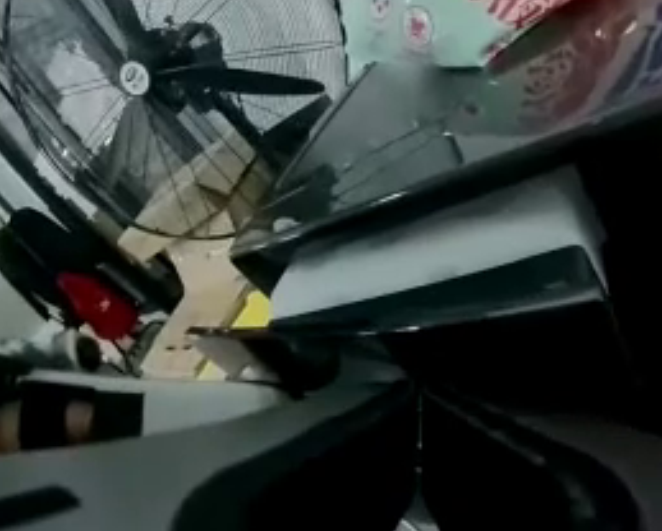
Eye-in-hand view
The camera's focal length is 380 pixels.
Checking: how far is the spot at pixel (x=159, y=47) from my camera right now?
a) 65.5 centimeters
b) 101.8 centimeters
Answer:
a
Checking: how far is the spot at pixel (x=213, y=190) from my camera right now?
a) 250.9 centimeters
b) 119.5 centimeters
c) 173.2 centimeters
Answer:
b
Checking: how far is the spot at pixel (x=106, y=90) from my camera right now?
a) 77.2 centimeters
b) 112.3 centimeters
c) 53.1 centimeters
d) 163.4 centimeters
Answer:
d
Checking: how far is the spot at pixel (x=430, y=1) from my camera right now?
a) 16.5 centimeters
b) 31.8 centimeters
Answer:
a
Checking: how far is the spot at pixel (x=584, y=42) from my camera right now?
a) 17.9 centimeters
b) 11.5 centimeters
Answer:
b
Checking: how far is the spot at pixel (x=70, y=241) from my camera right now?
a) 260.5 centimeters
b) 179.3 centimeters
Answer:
a
